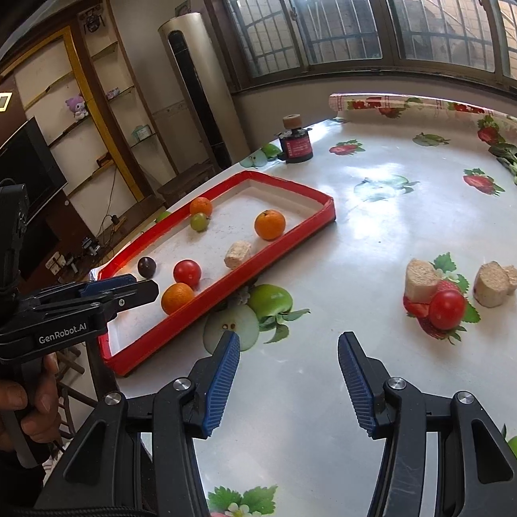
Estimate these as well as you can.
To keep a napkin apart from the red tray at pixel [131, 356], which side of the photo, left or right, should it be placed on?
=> right
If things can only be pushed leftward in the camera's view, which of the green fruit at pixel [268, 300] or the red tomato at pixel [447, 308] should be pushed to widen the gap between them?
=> the green fruit
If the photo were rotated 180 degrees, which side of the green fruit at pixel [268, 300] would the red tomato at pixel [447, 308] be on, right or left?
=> left
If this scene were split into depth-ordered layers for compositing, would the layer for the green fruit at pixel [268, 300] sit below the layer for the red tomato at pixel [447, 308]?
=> yes
